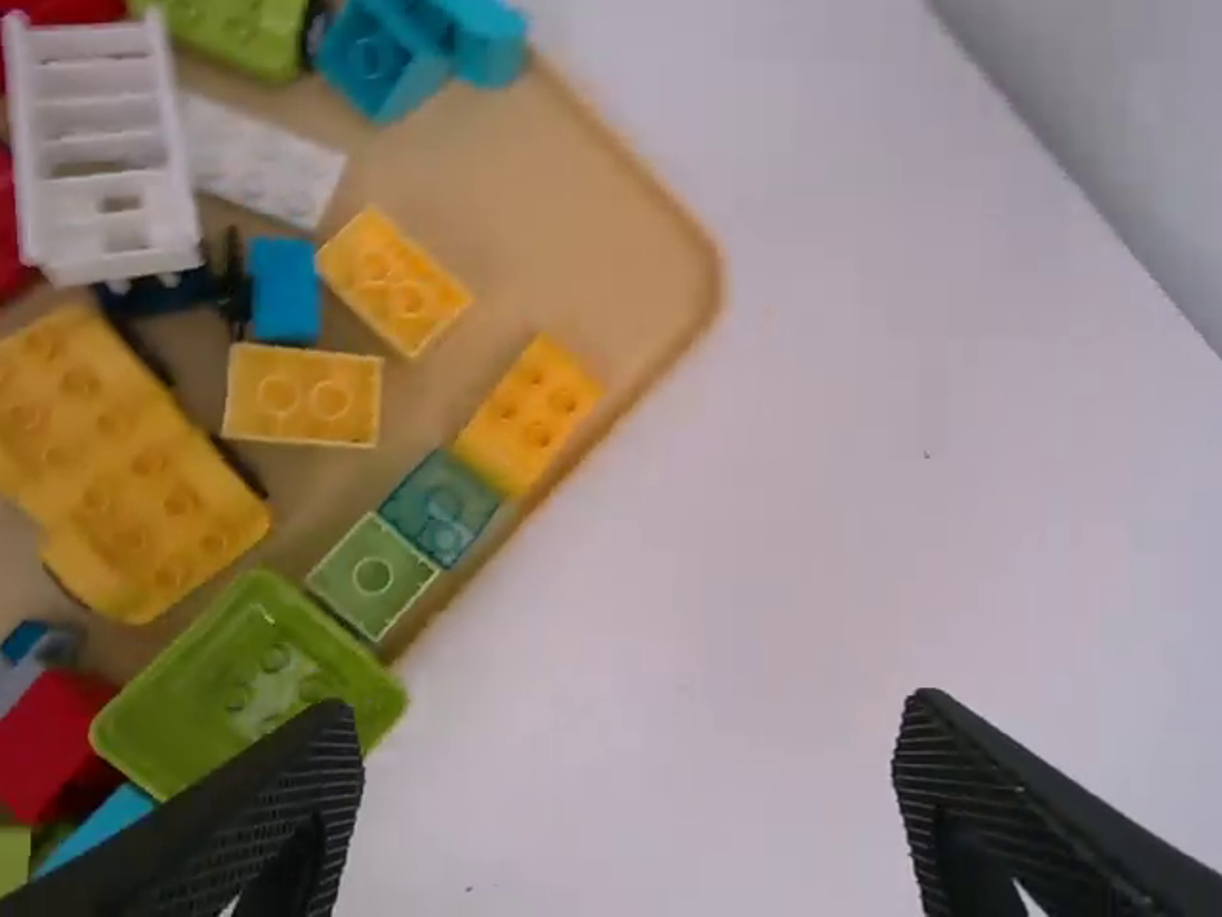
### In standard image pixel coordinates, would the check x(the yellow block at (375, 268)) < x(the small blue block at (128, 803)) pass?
No

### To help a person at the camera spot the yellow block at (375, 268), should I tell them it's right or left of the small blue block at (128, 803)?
Right

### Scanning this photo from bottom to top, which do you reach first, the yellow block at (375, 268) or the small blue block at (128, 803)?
The small blue block

